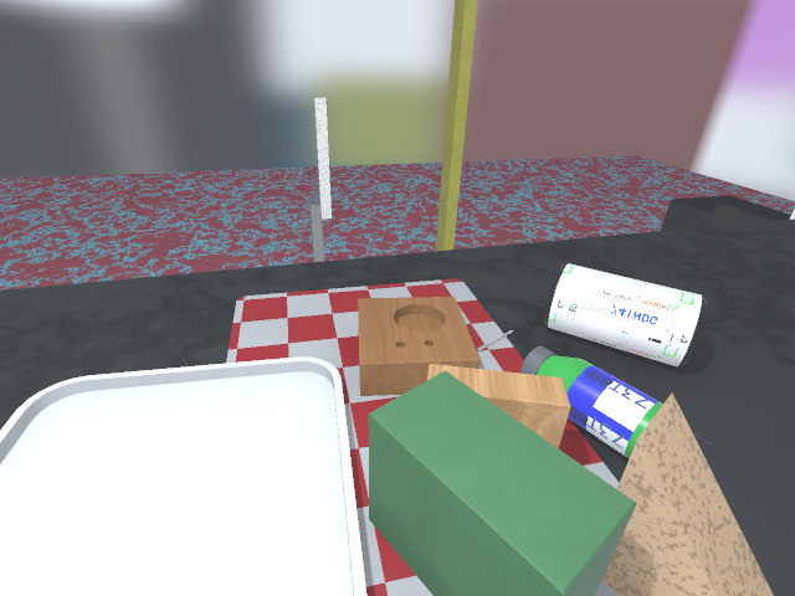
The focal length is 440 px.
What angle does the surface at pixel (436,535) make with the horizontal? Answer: 90°
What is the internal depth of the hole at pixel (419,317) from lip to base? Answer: 1 cm
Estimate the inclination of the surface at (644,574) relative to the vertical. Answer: 0°
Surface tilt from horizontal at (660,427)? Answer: 49°
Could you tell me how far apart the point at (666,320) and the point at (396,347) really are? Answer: 23 cm
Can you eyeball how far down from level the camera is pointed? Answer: 30°
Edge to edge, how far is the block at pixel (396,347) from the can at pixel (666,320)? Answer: 8 cm
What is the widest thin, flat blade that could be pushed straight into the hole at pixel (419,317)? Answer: 5 cm
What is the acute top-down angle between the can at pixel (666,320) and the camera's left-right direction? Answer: 31°
